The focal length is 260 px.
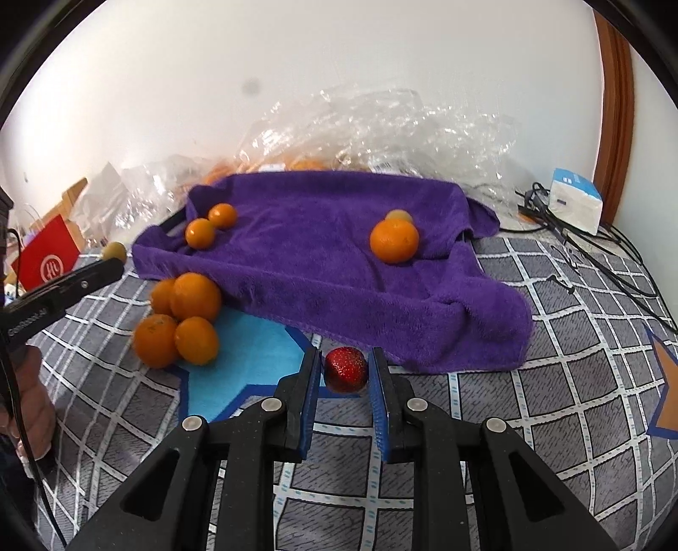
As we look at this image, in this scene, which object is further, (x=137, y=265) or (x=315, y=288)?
(x=137, y=265)

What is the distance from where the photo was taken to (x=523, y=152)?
34.4 cm

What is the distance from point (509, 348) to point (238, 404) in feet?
0.54

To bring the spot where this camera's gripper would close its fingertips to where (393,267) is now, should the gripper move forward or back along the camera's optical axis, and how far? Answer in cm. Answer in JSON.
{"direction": "forward", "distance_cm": 7.6}

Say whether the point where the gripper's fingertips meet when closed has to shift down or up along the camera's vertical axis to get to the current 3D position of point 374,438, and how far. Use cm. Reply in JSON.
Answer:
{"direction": "down", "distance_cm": 3.9}

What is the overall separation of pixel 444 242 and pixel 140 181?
48.8 cm

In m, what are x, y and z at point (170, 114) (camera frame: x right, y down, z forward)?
(-0.394, -0.393, 0.393)

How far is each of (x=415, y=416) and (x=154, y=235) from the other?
30.9cm

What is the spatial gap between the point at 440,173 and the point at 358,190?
0.408 feet

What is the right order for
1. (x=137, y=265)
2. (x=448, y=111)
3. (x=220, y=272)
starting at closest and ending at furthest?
1. (x=220, y=272)
2. (x=137, y=265)
3. (x=448, y=111)

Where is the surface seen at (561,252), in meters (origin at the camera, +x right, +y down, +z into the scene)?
(0.236, -0.039, 0.210)

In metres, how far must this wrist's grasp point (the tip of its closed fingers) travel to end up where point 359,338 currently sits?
0.03

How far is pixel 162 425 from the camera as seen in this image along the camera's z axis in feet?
0.38

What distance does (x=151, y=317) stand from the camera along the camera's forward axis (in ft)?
0.50

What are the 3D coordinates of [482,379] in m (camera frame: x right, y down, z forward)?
(0.081, 0.053, 0.131)

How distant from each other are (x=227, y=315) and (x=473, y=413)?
0.588ft

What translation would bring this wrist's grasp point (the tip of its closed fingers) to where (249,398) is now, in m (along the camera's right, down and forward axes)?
(-0.056, 0.028, 0.007)

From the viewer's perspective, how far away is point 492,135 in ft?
0.92

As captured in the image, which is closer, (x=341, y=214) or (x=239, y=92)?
(x=341, y=214)

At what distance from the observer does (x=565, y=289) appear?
0.16m

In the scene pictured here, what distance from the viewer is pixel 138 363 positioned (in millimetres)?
150

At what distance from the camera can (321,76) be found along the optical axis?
336 millimetres

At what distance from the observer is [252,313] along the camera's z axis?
0.597ft

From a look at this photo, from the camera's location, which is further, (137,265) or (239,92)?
(239,92)

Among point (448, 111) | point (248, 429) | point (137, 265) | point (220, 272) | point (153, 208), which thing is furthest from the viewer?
point (153, 208)

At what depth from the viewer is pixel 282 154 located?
375mm

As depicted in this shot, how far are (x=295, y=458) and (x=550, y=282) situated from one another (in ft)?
0.75
